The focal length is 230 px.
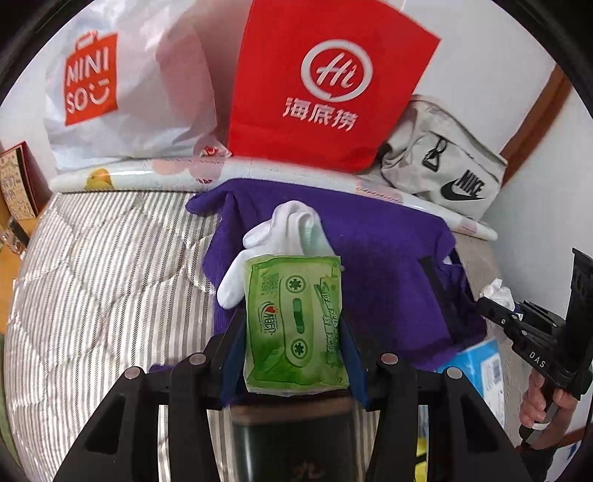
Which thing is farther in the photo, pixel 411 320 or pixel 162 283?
pixel 411 320

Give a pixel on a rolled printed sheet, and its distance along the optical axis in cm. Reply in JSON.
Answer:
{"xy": [148, 174], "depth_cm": 20.5}

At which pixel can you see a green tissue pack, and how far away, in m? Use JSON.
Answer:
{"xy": [297, 334], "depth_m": 0.105}

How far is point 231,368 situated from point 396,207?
0.933ft

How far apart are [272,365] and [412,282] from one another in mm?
233

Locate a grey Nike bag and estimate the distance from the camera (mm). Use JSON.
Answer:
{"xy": [445, 167], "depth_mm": 300}

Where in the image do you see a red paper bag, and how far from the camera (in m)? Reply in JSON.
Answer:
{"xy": [326, 82], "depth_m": 0.208}

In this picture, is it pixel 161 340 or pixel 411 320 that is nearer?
pixel 161 340

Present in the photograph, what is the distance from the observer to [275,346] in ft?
0.340

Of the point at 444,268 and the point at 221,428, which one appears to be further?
the point at 444,268

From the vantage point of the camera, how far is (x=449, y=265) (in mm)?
286

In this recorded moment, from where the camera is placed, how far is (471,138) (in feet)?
0.897

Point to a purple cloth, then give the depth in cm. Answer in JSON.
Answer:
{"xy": [389, 260], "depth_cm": 27.2}

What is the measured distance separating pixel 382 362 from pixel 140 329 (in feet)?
0.620

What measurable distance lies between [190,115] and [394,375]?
29.0 centimetres

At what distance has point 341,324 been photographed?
108 millimetres

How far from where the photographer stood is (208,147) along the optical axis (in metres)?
0.264

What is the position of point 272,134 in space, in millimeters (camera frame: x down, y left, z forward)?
(-164, 27, 272)

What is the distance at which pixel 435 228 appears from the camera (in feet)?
0.996

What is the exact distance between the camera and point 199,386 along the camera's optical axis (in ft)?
0.207

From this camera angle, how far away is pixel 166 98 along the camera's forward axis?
0.160m

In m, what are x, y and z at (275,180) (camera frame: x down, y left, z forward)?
(-0.085, 0.019, 0.239)

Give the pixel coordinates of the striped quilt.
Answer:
[93, 278]
